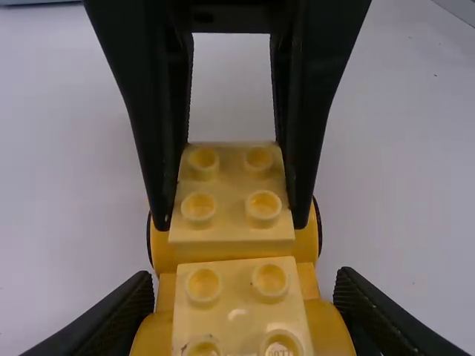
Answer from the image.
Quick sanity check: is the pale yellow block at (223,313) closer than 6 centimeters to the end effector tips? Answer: yep
